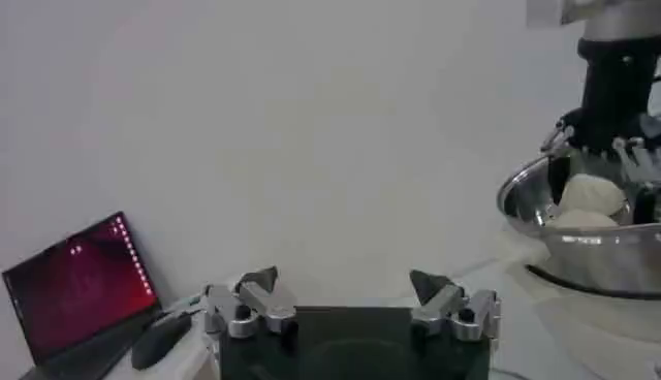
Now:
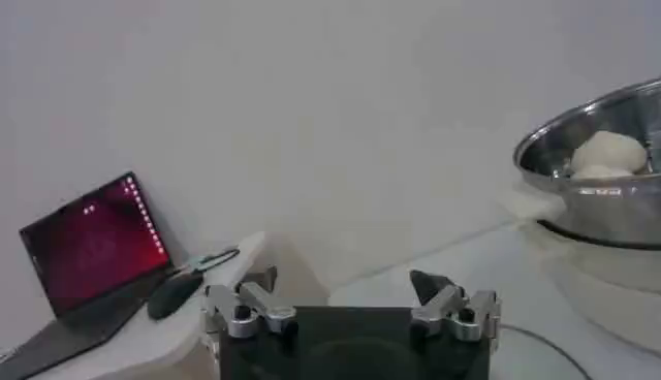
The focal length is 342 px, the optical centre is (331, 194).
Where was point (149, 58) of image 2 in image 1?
[142, 101]
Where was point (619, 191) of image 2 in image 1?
[598, 240]
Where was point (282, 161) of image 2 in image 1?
[272, 201]
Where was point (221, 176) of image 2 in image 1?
[211, 215]
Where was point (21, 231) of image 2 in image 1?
[3, 273]
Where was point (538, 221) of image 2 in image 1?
[526, 266]
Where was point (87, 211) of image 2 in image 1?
[74, 251]
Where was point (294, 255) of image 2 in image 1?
[285, 295]
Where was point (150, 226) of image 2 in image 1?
[138, 266]
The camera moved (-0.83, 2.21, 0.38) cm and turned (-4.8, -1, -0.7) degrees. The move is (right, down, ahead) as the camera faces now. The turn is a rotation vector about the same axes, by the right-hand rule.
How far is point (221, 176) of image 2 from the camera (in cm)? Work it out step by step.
Same point in image 1: (211, 215)
Lens distortion: small
Without the rotation = (211, 215) rotated by (4.8, 1, 0.7) degrees = (218, 185)
Parallax in y = 185 − 176 = 9 px, too small to triangulate
Depth by eye ≈ 76.5 cm
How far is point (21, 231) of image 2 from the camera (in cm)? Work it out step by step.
Same point in image 1: (3, 273)
Lens distortion: small
Without the rotation = (3, 273) rotated by (4.8, 1, 0.7) degrees = (18, 238)
Parallax in y = 238 − 231 = 7 px, too small to triangulate
Depth by eye ≈ 87.8 cm
